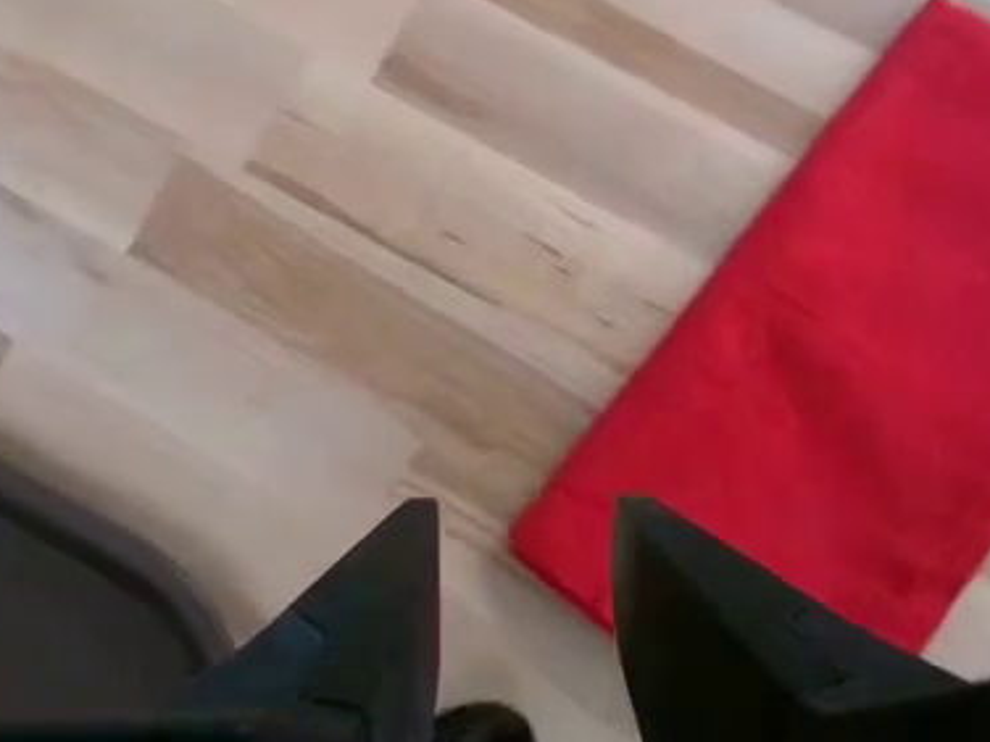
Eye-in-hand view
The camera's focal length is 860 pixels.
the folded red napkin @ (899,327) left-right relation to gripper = right
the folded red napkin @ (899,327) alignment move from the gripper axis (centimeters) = right by 13.0 / down by 2.0
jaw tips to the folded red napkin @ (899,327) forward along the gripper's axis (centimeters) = 15.3
